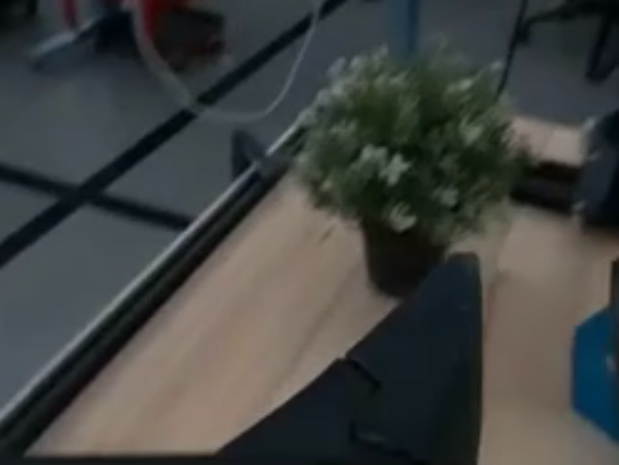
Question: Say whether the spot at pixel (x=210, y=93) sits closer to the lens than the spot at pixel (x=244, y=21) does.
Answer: yes

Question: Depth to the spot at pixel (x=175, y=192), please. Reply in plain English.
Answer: Estimated at 8.3 feet.

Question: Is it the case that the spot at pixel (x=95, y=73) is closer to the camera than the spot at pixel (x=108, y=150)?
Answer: no

